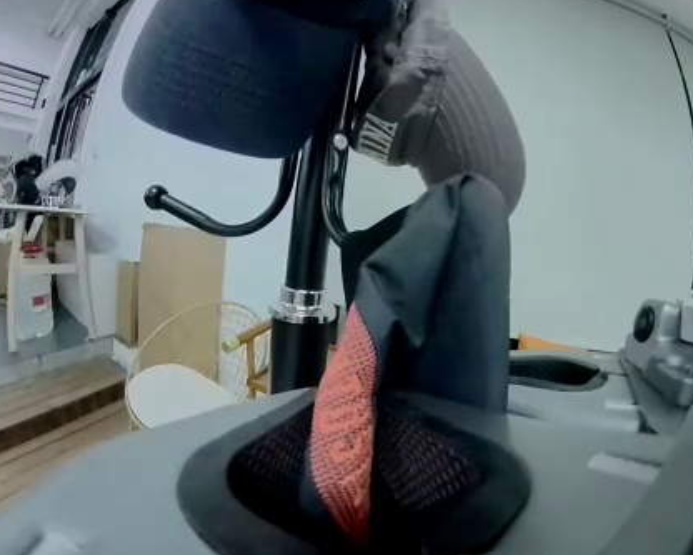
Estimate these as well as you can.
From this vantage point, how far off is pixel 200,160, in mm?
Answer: 1030
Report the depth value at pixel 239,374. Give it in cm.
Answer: 99.2
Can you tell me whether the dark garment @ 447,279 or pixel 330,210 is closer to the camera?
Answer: dark garment @ 447,279
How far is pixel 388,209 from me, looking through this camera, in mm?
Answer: 998
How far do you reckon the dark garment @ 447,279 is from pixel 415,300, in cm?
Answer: 1.5
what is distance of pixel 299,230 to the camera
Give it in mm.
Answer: 185
